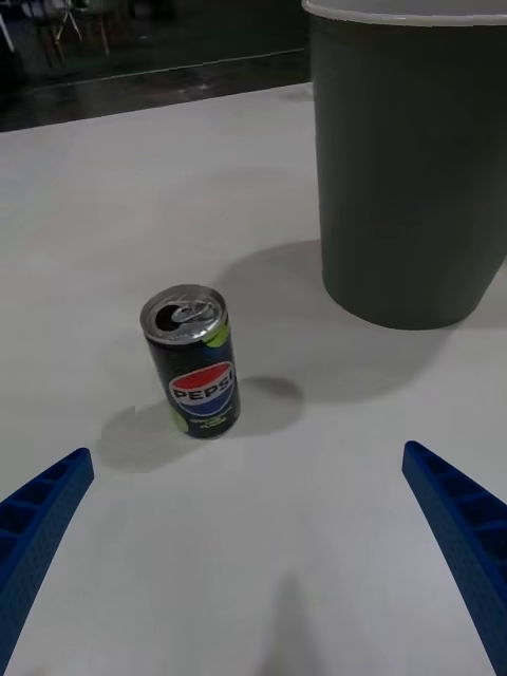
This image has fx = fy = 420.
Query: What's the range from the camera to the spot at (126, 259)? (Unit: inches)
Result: Maybe 18.6 in.
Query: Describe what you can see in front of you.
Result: A small Pepsi can with its tab opened stands on a white surface, with a large dark grey bin behind it to the right. Two blue gripper fingers reach in from the lower left and lower right. The background beyond the white surface is dark.
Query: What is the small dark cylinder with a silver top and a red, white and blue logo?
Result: It is an opened Pepsi can.
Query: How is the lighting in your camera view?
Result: Rather dim, with soft shadows.
